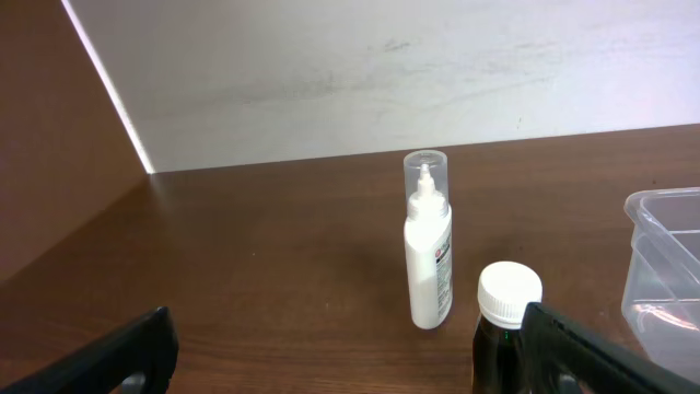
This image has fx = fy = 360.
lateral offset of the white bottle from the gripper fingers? right by 5.5 cm
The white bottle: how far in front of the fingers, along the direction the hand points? approx. 14.3 cm
